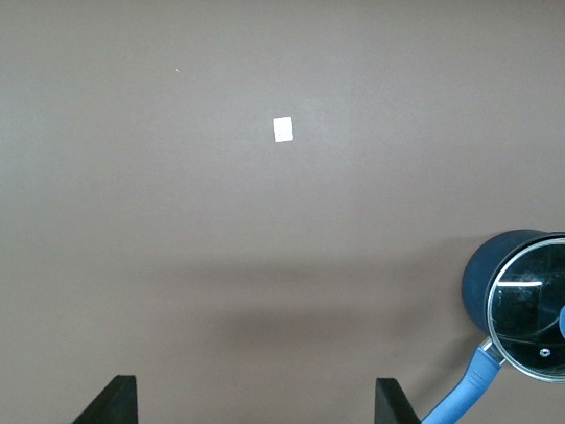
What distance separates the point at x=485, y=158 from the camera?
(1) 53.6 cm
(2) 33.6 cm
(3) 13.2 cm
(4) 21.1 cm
1
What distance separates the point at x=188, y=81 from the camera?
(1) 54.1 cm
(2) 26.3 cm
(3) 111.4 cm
1
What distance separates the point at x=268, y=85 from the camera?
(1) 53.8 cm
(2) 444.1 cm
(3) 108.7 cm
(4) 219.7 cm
1
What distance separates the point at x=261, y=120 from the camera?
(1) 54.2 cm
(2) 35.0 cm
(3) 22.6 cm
1
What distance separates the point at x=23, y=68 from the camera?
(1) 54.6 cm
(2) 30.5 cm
1
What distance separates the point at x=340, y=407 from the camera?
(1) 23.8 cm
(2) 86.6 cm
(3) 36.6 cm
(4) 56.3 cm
4
